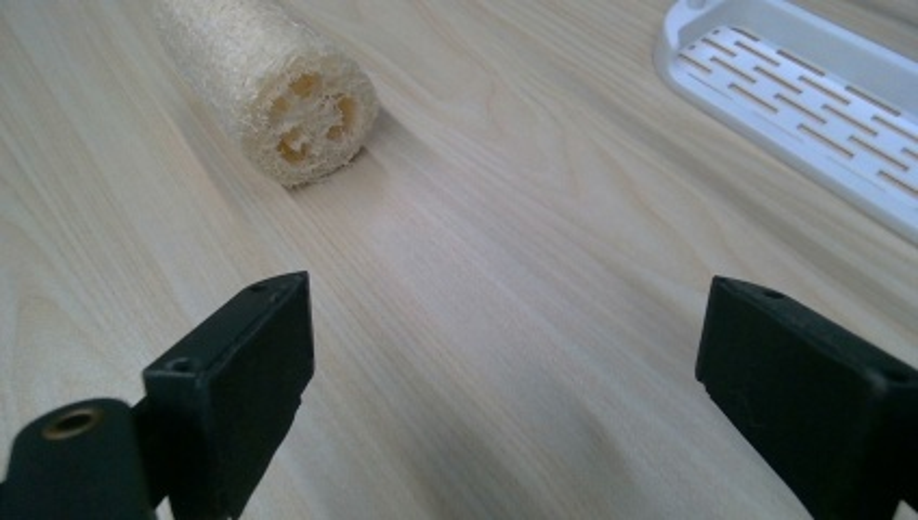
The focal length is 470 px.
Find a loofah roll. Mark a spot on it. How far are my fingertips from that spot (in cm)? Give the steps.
Where the fingertips would meet: at (495, 296), depth ≈ 11.2 cm
Loofah roll: at (289, 92), depth ≈ 14.1 cm
Forward = object depth - fingertip depth = 14.1 - 11.2 = 2.9 cm
Right of the fingertips ≈ -6.0 cm
Down from the fingertips ≈ -5.9 cm
Straight-line distance = sqrt(forward^2 + right^2 + down^2) = sqrt(2.9^2 + (-6.0)^2 + (-5.9)^2) = 8.9 cm
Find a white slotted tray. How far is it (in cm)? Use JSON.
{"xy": [815, 92], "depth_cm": 19.5}
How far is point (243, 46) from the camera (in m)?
0.140
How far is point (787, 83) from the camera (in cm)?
19.8
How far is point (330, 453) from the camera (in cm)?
12.7
